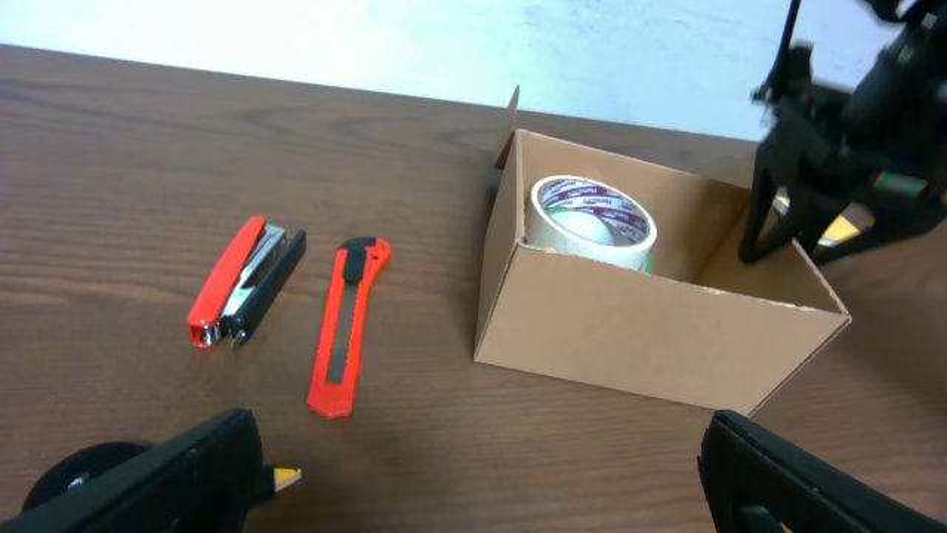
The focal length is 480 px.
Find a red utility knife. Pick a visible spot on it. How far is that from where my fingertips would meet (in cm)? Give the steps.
Where the fingertips would meet: at (473, 437), depth ≈ 9.5 cm
Red utility knife: at (363, 253), depth ≈ 34.1 cm
Ahead = object depth - fingertip depth = 34.1 - 9.5 = 24.6 cm
Right of the fingertips ≈ -8.0 cm
Down from the fingertips ≈ -4.3 cm
Distance = sqrt(ahead^2 + right^2 + down^2) = sqrt(24.6^2 + (-8.0)^2 + (-4.3)^2) = 26.2 cm
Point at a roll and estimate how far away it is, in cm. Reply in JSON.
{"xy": [586, 221], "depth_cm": 32.2}
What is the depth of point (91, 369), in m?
0.241
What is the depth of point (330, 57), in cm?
53.8
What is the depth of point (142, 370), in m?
0.246
